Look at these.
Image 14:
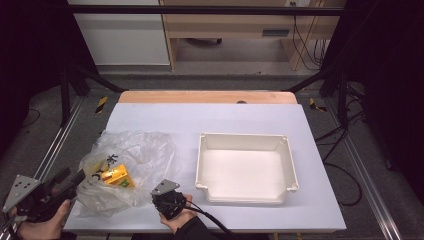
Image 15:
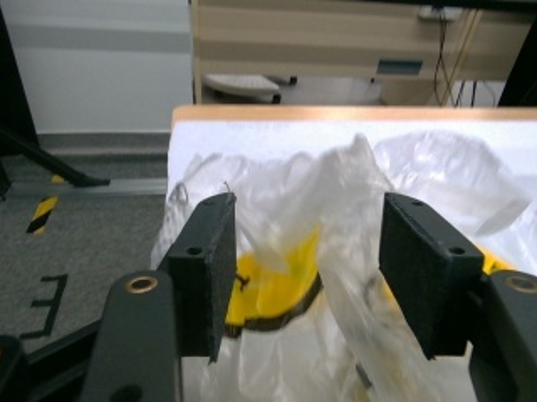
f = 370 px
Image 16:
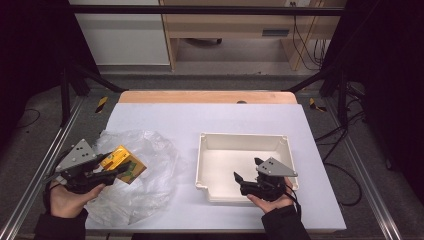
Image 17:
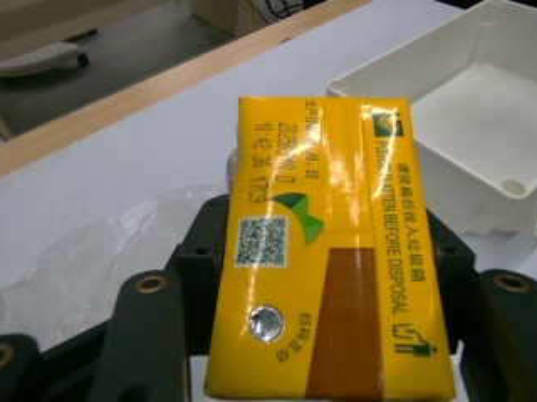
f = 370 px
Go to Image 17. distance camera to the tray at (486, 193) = 0.26m.
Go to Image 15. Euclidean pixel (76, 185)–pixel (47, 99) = 0.36m.
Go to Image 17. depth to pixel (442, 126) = 0.41m.
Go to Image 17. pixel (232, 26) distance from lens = 1.82m.
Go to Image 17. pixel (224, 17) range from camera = 1.83m.
